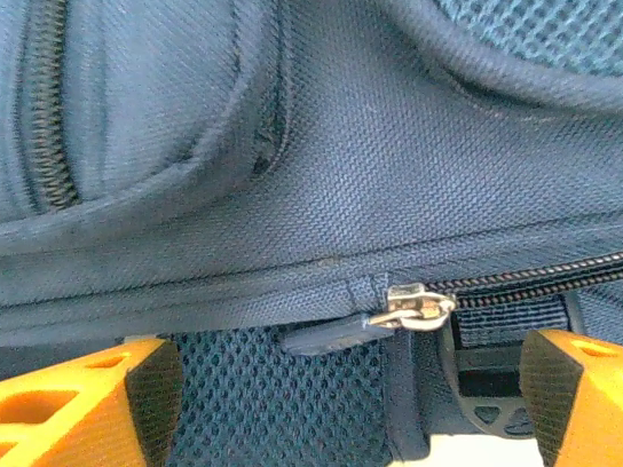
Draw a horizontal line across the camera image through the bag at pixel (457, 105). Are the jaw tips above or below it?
Below.
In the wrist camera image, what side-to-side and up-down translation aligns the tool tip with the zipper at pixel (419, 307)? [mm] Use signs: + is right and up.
14, 14
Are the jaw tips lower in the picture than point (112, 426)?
No.
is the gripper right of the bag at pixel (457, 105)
No.
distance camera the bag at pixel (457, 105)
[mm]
74
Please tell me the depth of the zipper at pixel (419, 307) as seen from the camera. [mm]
86
